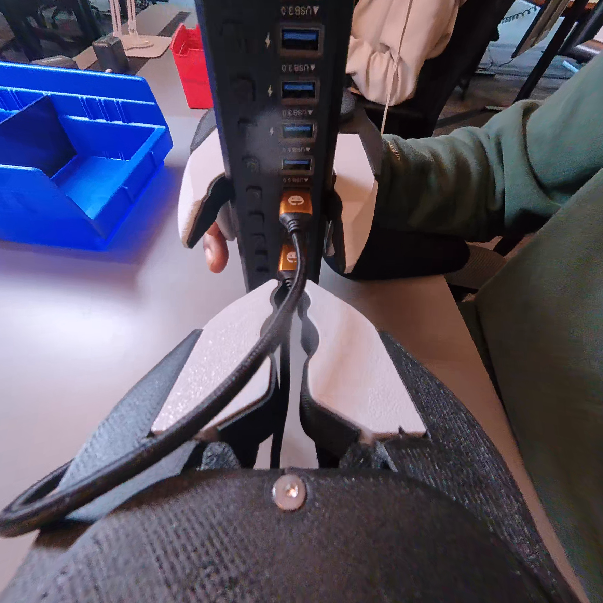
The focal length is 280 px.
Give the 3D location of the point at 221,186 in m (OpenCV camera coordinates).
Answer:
(-0.042, -0.059, 0.139)

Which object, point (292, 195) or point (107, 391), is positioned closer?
point (292, 195)

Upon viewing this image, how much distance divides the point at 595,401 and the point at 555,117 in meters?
0.250

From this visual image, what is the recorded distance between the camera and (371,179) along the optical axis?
0.147 meters

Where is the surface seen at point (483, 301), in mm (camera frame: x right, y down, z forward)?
(187, 0, 293)

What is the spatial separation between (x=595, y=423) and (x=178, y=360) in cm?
25.0

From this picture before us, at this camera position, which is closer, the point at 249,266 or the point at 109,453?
the point at 109,453

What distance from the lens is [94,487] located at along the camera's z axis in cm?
5.1

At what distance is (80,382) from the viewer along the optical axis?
217 millimetres

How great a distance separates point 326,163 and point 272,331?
8.3cm

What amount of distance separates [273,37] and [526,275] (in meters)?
0.267

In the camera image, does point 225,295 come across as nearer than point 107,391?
No

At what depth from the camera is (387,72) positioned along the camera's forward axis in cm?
73.3

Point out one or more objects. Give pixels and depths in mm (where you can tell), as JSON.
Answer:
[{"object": "worktop", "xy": [69, 331], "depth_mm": 241}, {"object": "red container", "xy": [190, 72], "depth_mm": 547}, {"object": "blue divided bin", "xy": [52, 153], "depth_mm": 358}, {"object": "clear stand", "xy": [133, 43]}, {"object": "black USB hub", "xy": [268, 118], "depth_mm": 109}, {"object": "black braided cable", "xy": [240, 370]}]

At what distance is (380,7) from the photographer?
0.673 m

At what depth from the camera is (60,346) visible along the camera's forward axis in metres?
0.232

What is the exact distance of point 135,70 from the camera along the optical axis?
717 millimetres

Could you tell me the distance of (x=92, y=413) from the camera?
20.5cm
